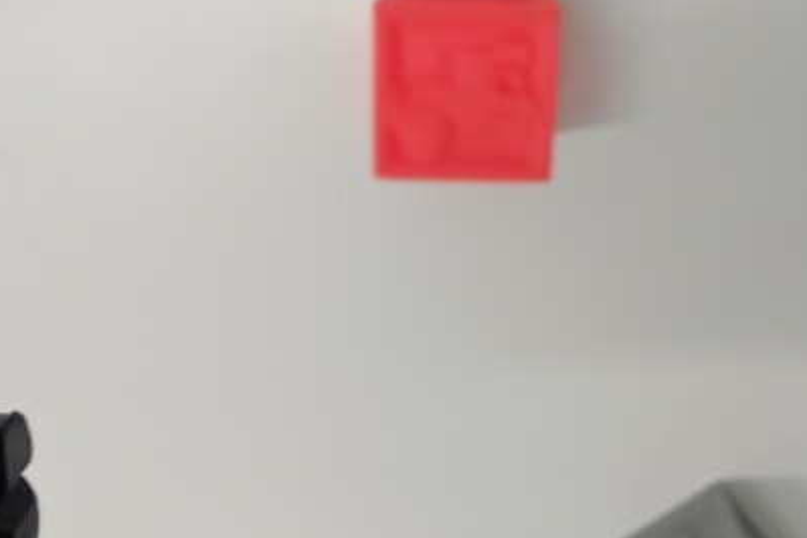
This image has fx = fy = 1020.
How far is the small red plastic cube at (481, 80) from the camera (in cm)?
29.8
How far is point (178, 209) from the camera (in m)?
0.366
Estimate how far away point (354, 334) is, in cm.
37.8
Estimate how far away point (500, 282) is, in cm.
37.1
